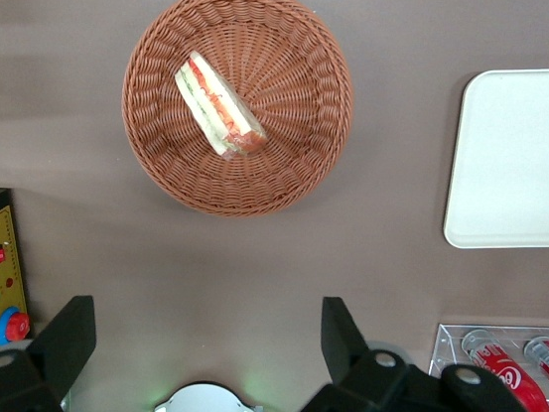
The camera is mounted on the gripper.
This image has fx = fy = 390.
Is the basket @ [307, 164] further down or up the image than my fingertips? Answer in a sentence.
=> In the image, the basket @ [307, 164] appears further up.
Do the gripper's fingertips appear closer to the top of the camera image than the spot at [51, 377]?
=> Yes.
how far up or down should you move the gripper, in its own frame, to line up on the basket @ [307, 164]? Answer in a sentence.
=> Offset is 0.4 inches up.
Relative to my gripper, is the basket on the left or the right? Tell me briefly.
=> Right, no doubt.
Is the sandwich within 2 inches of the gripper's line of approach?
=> no
